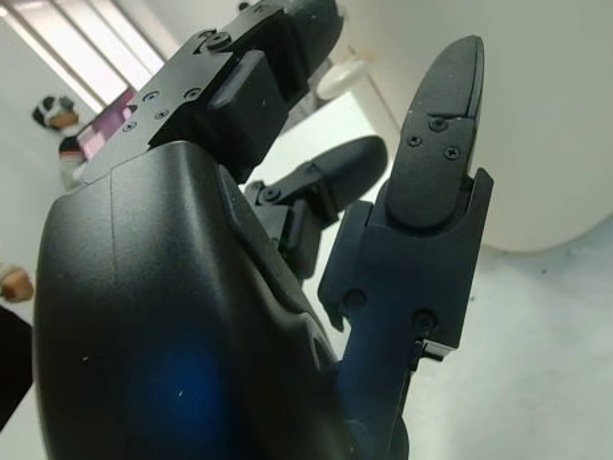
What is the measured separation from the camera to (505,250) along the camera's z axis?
176 mm

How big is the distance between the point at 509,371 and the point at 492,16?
13.1 cm

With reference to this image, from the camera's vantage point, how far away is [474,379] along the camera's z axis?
0.509 feet

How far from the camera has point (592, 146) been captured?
0.152 m

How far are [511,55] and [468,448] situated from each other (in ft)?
0.472

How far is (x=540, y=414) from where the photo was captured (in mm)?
131

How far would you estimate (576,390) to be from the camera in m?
0.128

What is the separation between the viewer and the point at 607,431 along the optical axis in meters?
0.115

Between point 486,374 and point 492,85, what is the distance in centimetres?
11.3

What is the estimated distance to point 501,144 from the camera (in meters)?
0.150

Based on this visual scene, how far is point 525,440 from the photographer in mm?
128

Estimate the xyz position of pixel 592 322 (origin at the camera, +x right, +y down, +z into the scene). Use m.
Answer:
(0.109, 0.035, 0.141)

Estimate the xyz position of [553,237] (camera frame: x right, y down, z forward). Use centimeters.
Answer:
(11.0, 0.3, 16.7)

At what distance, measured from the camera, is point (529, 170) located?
6.10 inches

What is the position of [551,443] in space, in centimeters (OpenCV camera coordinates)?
(8.2, 7.1, 12.2)

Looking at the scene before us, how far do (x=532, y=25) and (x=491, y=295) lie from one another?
11.1cm

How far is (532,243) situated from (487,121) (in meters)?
0.062
